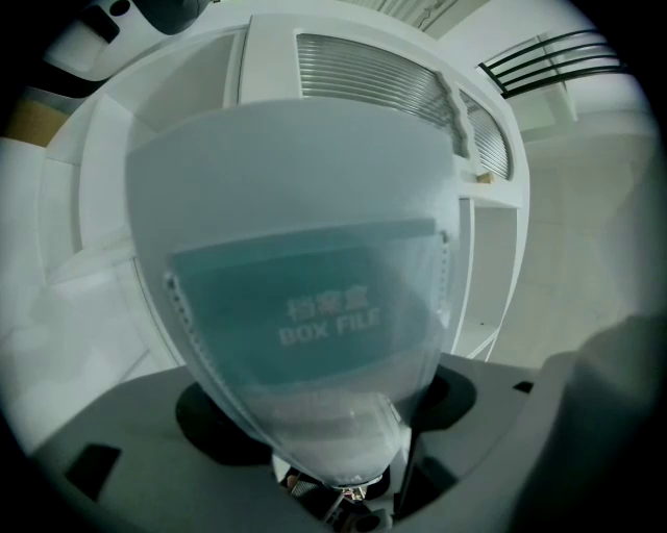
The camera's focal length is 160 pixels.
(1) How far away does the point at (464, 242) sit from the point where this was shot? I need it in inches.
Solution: 9.1 inches
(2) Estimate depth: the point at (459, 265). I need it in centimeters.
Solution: 25.0 centimeters
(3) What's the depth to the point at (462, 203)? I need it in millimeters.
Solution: 217 millimeters
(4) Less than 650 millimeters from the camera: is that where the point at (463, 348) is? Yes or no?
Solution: yes
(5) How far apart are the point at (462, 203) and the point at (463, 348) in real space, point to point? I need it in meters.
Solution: 0.397 meters
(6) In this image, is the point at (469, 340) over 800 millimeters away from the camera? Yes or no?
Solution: no
